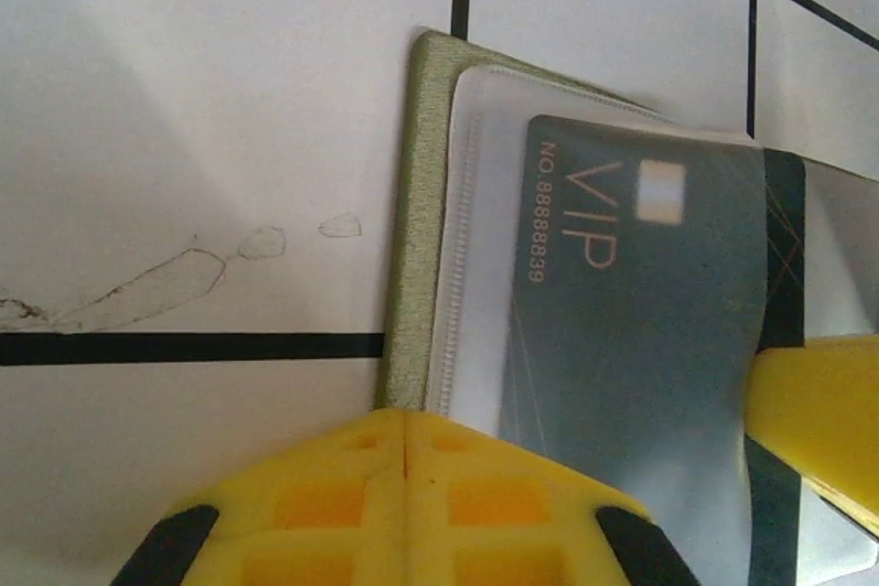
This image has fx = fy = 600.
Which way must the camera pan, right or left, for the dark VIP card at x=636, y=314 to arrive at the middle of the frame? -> right
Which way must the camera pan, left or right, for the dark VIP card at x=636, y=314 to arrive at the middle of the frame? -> right
